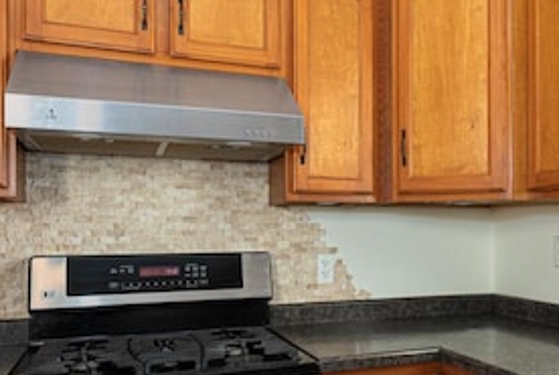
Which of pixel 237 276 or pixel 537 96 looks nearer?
pixel 537 96

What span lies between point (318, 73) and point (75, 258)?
102cm

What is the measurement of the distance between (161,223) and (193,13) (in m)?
0.74

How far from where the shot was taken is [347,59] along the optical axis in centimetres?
224

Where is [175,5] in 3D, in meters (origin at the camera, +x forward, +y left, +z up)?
(2.08, 0.32, 0.57)

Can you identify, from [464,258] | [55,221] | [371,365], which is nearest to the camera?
[371,365]

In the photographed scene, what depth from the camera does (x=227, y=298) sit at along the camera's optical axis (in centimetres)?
226

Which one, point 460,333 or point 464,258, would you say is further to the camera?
point 464,258

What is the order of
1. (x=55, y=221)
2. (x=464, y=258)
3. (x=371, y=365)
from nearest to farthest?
(x=371, y=365), (x=55, y=221), (x=464, y=258)

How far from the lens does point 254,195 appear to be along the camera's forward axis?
2.40 m

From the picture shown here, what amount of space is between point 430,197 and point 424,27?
23.3 inches

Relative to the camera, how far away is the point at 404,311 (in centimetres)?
251

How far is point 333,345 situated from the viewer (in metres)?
1.96

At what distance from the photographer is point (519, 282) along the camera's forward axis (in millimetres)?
2453

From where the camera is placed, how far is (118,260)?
220cm

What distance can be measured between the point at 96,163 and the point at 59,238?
0.92 feet

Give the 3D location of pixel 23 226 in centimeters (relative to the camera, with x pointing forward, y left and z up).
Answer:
(220, 83, -13)

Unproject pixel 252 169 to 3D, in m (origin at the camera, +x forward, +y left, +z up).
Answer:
(2.42, 0.09, 0.07)

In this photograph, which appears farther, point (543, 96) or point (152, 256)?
point (152, 256)

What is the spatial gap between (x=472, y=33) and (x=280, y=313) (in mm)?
1232

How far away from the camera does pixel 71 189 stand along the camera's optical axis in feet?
7.38

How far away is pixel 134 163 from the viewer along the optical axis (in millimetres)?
2311

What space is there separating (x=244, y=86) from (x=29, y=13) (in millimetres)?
639
